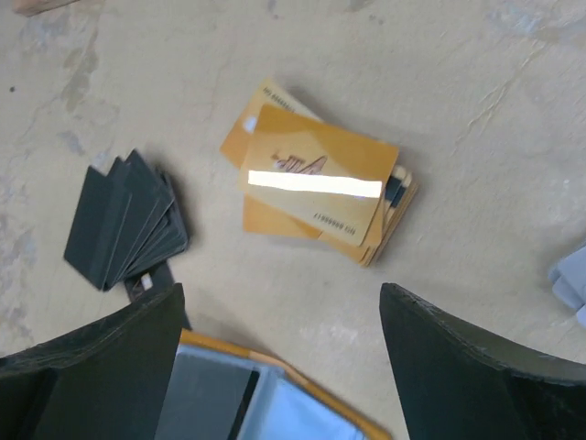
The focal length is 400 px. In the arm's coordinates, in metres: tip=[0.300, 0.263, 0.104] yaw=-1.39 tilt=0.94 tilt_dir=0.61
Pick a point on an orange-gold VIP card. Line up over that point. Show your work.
Orange-gold VIP card: pixel (316, 169)
Going straight down, the gripper lands at: (362, 272)
Error right in the image ≈ -0.018 m
Error up in the image ≈ 0.058 m
Image right, in the arm's axes = (cos(yaw), sin(yaw)) = (cos(-1.39), sin(-1.39)) = (0.180, -0.984)
Image up, in the arm's axes = (-sin(yaw), cos(yaw)) = (0.984, 0.180)
Move = error right × image right + error up × image up = -0.018 × (0.180, -0.984) + 0.058 × (0.984, 0.180) = (0.054, 0.028) m
Goal = tip + move = (0.300, 0.263) + (0.054, 0.028) = (0.354, 0.291) m
Length of the move = √(0.054² + 0.028²) = 0.061 m
Lined up to begin with (within 0.02 m)? 0.061 ≥ 0.02, so no
